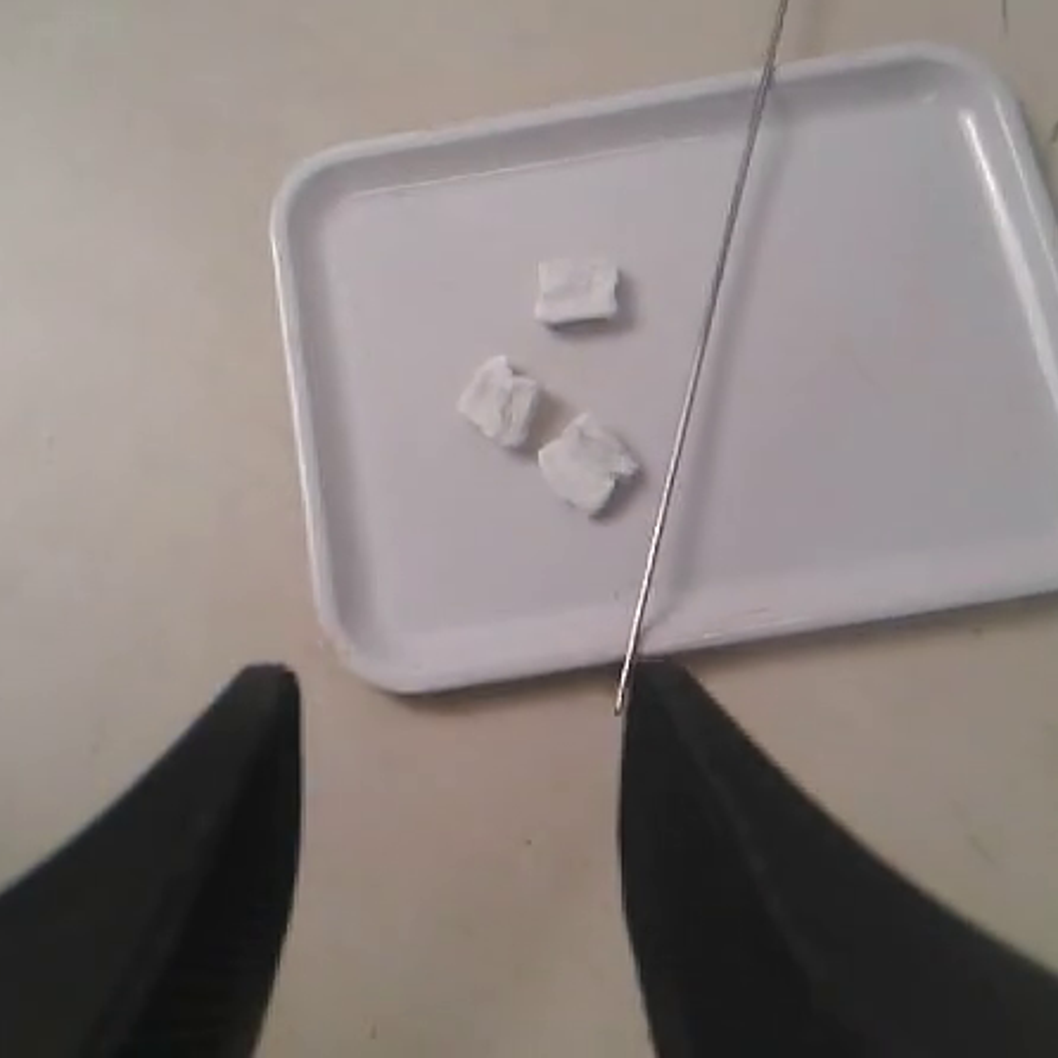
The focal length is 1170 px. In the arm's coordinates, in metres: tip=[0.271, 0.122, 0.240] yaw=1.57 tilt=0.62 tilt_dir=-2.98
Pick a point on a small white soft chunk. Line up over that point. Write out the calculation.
Small white soft chunk: at (582, 463)
Going straight down, the gripper lands at: (546, 751)
Gap right in the image ~ 0.013 m
Gap up in the image ~ 0.091 m
Image right, in the arm's axes = (cos(yaw), sin(yaw)) = (cos(1.57), sin(1.57)) = (0.001, 1.000)
Image up, in the arm's axes = (-sin(yaw), cos(yaw)) = (-1.000, 0.001)
Move = gap right * image right + gap up * image up = 0.013 * (0.001, 1.000) + 0.091 * (-1.000, 0.001) = (-0.091, 0.013) m
Target = tip + move = (0.271, 0.122) + (-0.091, 0.013) = (0.180, 0.135) m
Distance to move = sqrt((-0.091)**2 + 0.013**2) = 0.092 m
Lined up to begin with (within 0.02 m)? 0.092 >= 0.02, so no
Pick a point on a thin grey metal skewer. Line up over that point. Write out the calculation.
Thin grey metal skewer: at (767, 74)
Going straight down, the gripper lands at: (546, 751)
Gap right in the image ~ 0.079 m
Gap up in the image ~ 0.234 m
Image right, in the arm's axes = (cos(yaw), sin(yaw)) = (cos(1.57), sin(1.57)) = (0.001, 1.000)
Image up, in the arm's axes = (-sin(yaw), cos(yaw)) = (-1.000, 0.001)
Move = gap right * image right + gap up * image up = 0.079 * (0.001, 1.000) + 0.234 * (-1.000, 0.001) = (-0.234, 0.079) m
Target = tip + move = (0.271, 0.122) + (-0.234, 0.079) = (0.037, 0.201) m
Distance to move = sqrt((-0.234)**2 + 0.079**2) = 0.247 m
Lined up to begin with (within 0.02 m)? 0.247 >= 0.02, so no
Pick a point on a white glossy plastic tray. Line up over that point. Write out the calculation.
White glossy plastic tray: at (909, 440)
Going straight down, the gripper lands at: (546, 751)
Gap right in the image ~ 0.119 m
Gap up in the image ~ 0.100 m
Image right, in the arm's axes = (cos(yaw), sin(yaw)) = (cos(1.57), sin(1.57)) = (0.001, 1.000)
Image up, in the arm's axes = (-sin(yaw), cos(yaw)) = (-1.000, 0.001)
Move = gap right * image right + gap up * image up = 0.119 * (0.001, 1.000) + 0.100 * (-1.000, 0.001) = (-0.100, 0.119) m
Target = tip + move = (0.271, 0.122) + (-0.100, 0.119) = (0.171, 0.241) m
Distance to move = sqrt((-0.100)**2 + 0.119**2) = 0.155 m
Lined up to begin with (within 0.02 m)? 0.155 >= 0.02, so no
